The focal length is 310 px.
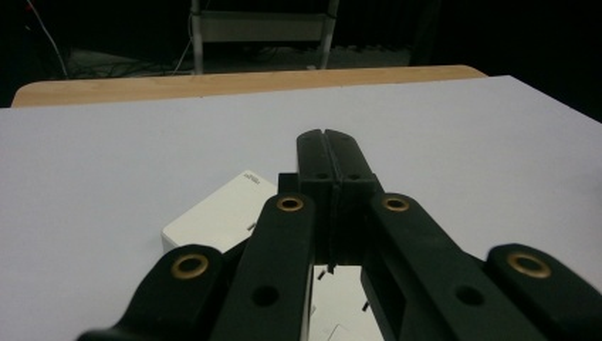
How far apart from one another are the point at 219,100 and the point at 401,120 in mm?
245

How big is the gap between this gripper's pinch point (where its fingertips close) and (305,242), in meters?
0.05

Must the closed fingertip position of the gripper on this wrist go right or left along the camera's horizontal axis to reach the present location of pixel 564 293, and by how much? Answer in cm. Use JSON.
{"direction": "right", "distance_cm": 3.6}

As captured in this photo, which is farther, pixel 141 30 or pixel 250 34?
pixel 250 34

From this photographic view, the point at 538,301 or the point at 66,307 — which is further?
the point at 66,307

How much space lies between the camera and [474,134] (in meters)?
0.42

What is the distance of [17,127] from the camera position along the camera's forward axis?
29.9 centimetres

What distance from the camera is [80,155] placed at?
281 millimetres

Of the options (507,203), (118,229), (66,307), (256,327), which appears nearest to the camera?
(256,327)

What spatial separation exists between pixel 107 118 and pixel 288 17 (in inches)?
64.29

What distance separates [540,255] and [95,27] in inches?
75.02

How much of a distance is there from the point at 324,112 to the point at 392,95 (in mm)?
140

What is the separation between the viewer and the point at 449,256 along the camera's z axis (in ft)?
0.20

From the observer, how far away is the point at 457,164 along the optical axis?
359mm

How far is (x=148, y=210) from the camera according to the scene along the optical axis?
24.3cm

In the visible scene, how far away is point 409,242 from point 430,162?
31.7 cm

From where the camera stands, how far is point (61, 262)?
0.660ft

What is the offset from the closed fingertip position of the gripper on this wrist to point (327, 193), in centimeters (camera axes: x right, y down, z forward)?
(-0.3, 0.4, -2.6)

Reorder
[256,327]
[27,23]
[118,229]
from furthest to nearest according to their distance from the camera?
1. [27,23]
2. [118,229]
3. [256,327]

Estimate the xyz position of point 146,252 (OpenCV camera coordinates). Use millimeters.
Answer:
(-108, 57, 216)

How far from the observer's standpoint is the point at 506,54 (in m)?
1.04

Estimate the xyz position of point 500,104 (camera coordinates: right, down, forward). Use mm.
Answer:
(336, -112, 516)

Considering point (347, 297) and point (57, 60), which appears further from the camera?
point (57, 60)

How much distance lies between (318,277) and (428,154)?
24.0 centimetres

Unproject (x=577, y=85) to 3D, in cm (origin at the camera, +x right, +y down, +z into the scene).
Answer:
(76.1, -23.4, 84.4)

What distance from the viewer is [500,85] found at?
591 mm

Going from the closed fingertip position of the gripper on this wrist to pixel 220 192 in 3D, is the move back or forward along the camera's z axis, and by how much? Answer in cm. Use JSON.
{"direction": "forward", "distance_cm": 12.4}
